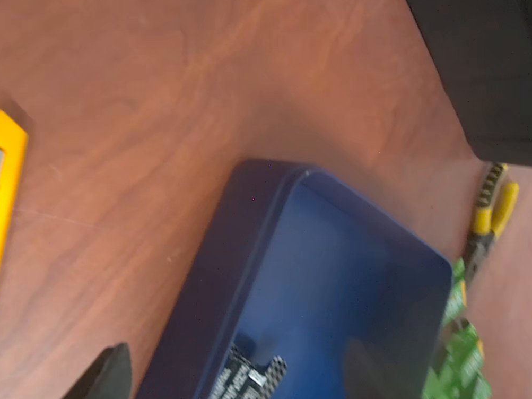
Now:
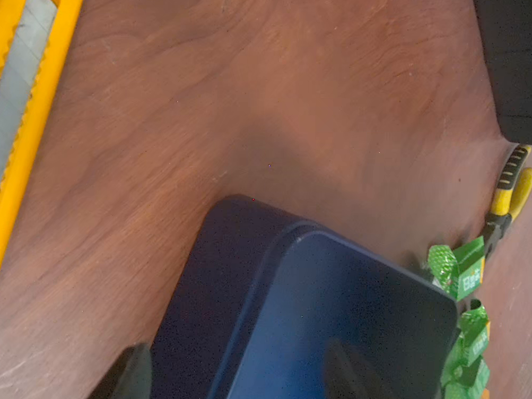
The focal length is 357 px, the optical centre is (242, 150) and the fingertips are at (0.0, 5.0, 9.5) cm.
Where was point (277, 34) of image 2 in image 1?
[216, 119]
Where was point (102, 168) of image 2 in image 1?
[60, 271]
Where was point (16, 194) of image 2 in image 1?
out of view
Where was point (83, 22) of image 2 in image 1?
[30, 156]
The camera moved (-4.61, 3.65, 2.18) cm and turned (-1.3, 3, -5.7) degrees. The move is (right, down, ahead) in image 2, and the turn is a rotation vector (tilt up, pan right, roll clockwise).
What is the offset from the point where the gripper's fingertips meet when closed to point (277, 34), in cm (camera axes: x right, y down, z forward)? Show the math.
Match in image 1: (216, 119)
Lens distortion: small
Corrected for the turn = (216, 119) rotated by (1.3, -3, 5.7) degrees = (201, 107)
Disparity in x = 201 − 277 = -76 px
Pixels from centre = 201 − 242 = -41 px
Depth = (focal length × move right − pixels from centre × move ahead) / disparity = (357 × (-4.61) − (-41) × 2.18) / (-76) = (-1645.77 − (-89.38)) / (-76) = -1556.39 / (-76) = 20.5 cm
Right of the camera ≈ 2.0 cm
Down from the camera ≈ -6.3 cm
From the fingertips = (right, down, depth) − fingertips = (2.0, -6.3, 20.5) − (0.0, 5.0, 9.5) = (2.0, -11.3, 11.0) cm
Between the fingers? no
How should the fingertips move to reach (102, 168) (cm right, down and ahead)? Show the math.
Match in image 1: (60, 271)
Lens distortion: small, but non-square pixels can throw off triangulation
Depth ≈ 15.7 cm
Right of the camera = (x − centre x) × depth / focal length = (102 − 242) × 15.7 / 357 = -6.2 cm
Down from the camera = (y − centre y) × depth / focal length = (168 − 150) × 15.7 / 357 = 0.8 cm
From the fingertips = (right, down, depth) − fingertips = (-6.2, 0.8, 15.7) − (0.0, 5.0, 9.5) = (-6.2, -4.2, 6.2) cm
Between the fingers? no
